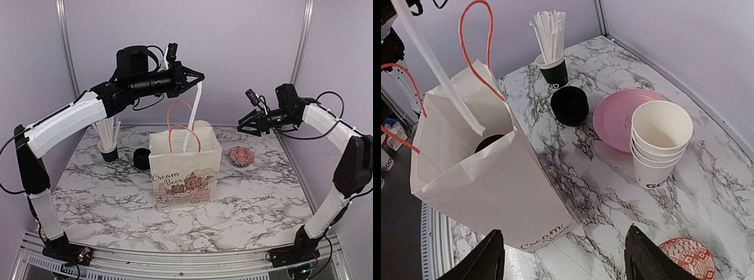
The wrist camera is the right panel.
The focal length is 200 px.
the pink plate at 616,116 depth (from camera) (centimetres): 48.3
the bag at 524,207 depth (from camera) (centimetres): 22.3
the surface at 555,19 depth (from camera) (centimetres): 46.5
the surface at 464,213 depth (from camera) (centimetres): 17.9
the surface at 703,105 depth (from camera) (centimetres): 44.0
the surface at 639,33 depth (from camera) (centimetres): 60.0
